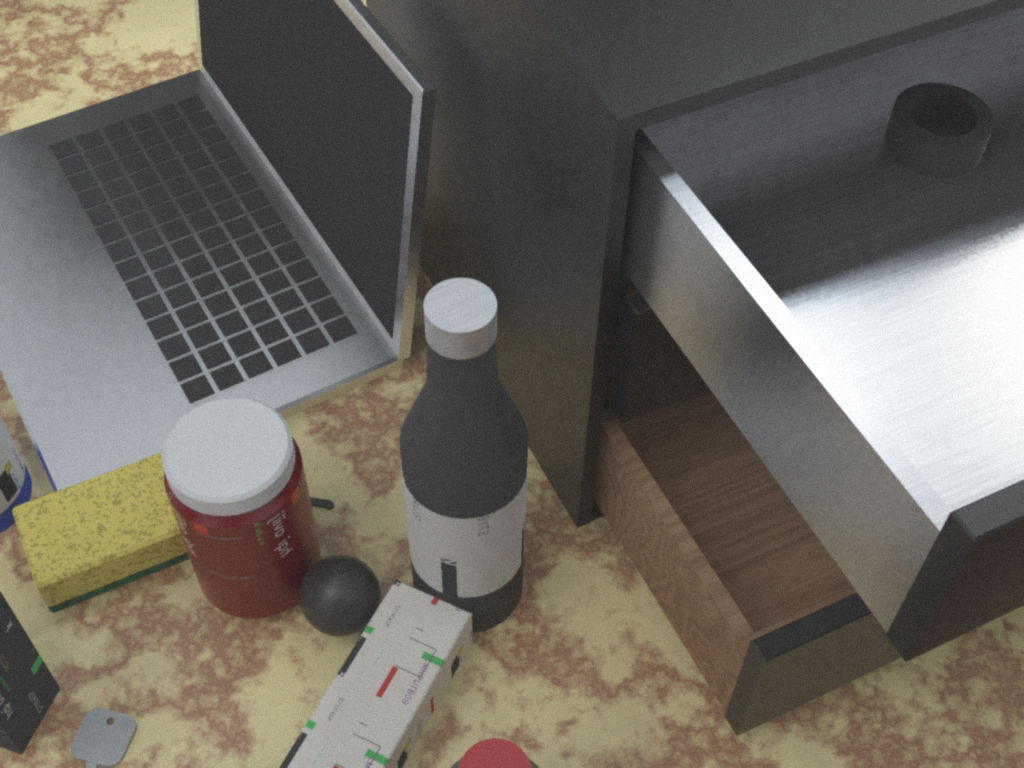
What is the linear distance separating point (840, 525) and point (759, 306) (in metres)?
0.086

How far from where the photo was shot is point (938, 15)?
21.15 inches

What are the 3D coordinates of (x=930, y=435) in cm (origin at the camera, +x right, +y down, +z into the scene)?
(16.9, 2.1, 51.8)

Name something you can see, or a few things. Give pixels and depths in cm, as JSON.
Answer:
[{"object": "ball", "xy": [339, 595], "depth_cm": 65.4}, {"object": "bottle", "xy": [465, 462], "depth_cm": 56.9}]

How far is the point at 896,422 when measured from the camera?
522 mm

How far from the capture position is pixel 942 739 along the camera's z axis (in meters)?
0.653

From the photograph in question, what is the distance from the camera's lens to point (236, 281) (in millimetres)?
823

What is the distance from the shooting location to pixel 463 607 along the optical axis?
663 millimetres

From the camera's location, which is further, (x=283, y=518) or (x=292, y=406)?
(x=292, y=406)

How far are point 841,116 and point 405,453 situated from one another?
0.275 m

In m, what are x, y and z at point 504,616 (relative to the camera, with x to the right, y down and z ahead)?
(-0.004, 0.125, 0.687)

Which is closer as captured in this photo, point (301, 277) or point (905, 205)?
point (905, 205)

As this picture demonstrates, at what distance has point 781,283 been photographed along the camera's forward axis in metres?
0.568

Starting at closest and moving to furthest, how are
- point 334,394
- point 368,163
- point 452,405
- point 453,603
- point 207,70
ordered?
point 452,405, point 453,603, point 368,163, point 334,394, point 207,70

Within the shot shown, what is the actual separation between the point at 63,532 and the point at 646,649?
31.8 cm

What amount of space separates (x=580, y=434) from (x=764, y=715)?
0.168 m

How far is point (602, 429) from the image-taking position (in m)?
0.676

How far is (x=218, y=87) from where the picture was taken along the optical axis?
0.929m
